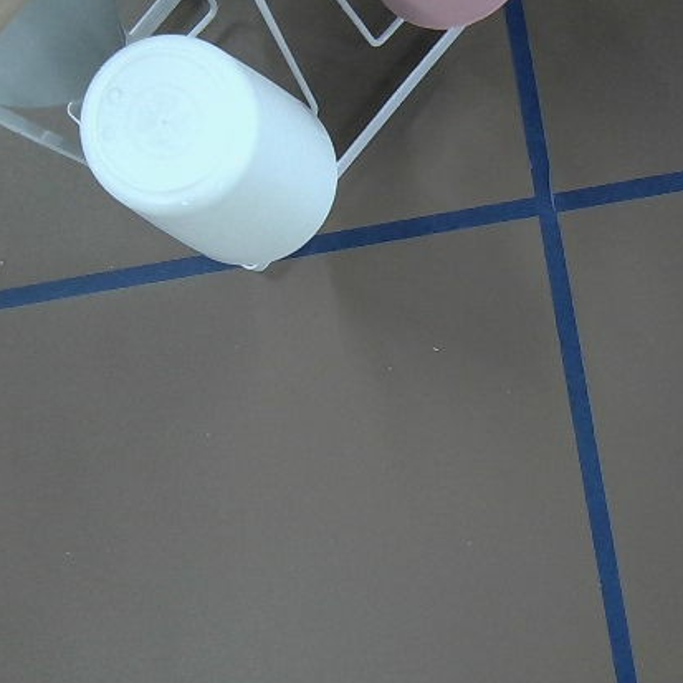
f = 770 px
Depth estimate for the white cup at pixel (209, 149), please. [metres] 0.238 metres
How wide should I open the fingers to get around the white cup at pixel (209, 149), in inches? 2.4 inches
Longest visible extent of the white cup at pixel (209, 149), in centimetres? 10.1 centimetres
